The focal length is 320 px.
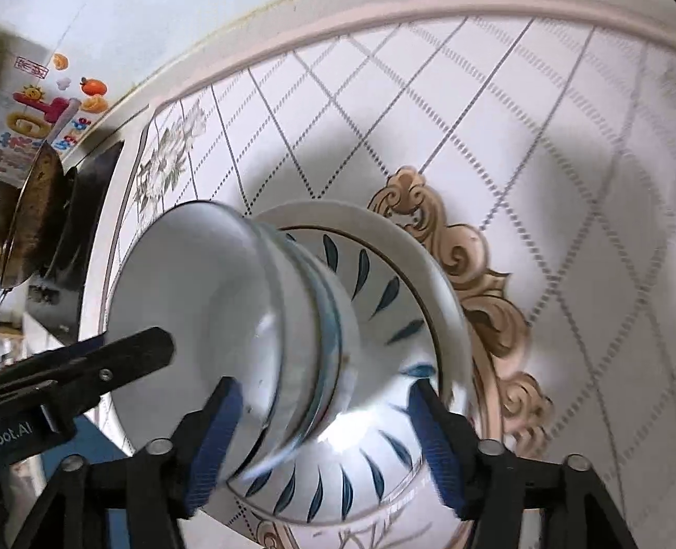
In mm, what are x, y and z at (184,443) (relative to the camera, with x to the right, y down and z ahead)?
(-42, 46, 73)

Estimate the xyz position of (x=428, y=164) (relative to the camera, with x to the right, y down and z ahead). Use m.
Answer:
(0.062, -0.076, 0.207)

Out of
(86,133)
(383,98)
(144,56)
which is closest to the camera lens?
(383,98)

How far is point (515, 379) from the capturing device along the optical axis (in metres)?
0.158

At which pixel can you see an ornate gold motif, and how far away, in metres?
(482, 280), 0.178 metres

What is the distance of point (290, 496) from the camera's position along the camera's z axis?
16.5 cm

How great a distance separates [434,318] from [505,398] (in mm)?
73

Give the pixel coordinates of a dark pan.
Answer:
[39,206]

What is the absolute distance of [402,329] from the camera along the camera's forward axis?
0.156 meters

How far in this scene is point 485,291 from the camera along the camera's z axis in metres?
0.176

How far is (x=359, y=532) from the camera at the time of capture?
0.563ft

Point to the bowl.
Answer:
[201,301]

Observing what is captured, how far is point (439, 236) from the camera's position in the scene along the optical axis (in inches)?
7.65

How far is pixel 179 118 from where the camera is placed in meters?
0.381

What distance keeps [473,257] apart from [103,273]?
0.481m

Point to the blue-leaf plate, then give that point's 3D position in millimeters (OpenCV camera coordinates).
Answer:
(378, 301), at (21, 14, 164)

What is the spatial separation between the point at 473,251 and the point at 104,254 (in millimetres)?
495

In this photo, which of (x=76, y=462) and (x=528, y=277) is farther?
(x=528, y=277)

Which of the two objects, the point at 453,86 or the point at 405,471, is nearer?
the point at 405,471

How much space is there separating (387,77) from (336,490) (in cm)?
31.0

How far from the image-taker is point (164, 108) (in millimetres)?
417
